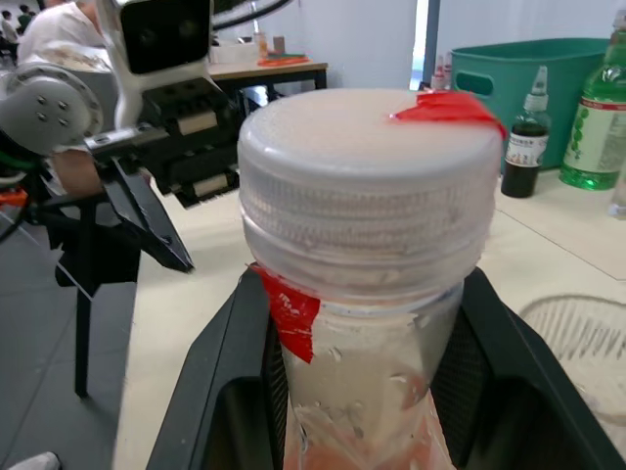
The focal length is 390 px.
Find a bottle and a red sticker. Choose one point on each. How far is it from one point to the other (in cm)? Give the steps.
Bottle: at (531, 126), depth ≈ 43.0 cm
Red sticker: at (294, 310), depth ≈ 6.0 cm
Offset in the image plane ≈ 27.8 cm
Depth offset = 43.0 - 6.0 = 37.0 cm
Straight-line distance = √(offset in the image plane² + depth offset²) = √(27.8² + 37.0²) = 46.3 cm
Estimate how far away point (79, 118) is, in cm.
24.6
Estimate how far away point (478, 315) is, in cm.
6.5
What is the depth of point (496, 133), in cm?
6.0
